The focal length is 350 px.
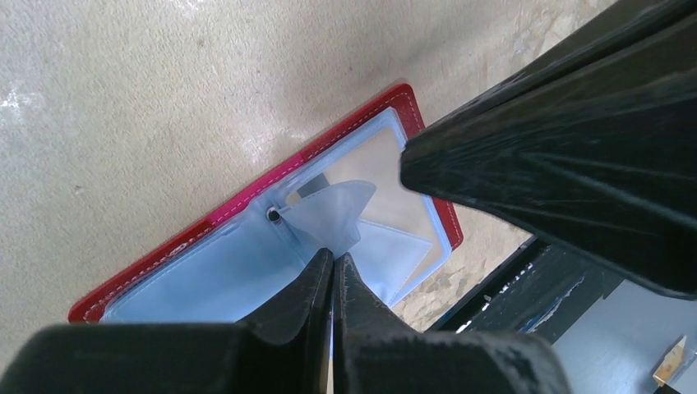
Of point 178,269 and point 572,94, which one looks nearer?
point 572,94

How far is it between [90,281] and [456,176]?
130mm

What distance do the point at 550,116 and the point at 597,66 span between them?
1.3 centimetres

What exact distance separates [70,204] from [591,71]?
150mm

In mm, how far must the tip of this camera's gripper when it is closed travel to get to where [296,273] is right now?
22

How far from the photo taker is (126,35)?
10.5cm

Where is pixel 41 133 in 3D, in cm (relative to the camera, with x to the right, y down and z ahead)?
(-9.3, -2.0, 10.4)

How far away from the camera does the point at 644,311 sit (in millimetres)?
411

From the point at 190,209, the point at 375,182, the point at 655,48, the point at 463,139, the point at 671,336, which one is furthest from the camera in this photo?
the point at 671,336

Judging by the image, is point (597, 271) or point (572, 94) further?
point (597, 271)

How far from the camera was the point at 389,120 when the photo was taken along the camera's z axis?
15.9cm

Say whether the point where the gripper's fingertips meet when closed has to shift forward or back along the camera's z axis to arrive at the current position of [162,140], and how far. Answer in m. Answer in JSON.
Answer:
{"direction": "back", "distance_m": 0.029}

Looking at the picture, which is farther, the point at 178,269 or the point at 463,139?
the point at 178,269

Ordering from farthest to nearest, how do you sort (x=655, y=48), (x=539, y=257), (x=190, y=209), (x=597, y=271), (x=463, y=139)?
(x=597, y=271) > (x=539, y=257) > (x=190, y=209) > (x=463, y=139) > (x=655, y=48)

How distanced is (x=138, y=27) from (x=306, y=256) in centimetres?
10.3

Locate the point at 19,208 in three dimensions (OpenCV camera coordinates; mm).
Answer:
(-103, 3, 107)

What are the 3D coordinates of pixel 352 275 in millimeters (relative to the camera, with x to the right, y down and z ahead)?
(-1, 24, 113)

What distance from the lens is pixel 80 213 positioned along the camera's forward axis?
115 mm

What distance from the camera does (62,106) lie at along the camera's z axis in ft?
0.341

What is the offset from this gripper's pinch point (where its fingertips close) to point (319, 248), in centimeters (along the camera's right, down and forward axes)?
(-0.7, -0.3, 0.5)

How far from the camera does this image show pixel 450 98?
173 mm

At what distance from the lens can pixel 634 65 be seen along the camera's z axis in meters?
0.066

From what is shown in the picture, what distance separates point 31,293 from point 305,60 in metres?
0.124

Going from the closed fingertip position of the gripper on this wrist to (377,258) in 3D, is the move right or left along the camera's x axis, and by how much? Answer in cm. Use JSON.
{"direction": "right", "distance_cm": 1.9}

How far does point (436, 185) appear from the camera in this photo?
0.338ft

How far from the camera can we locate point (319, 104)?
0.142m

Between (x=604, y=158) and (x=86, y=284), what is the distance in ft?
0.536
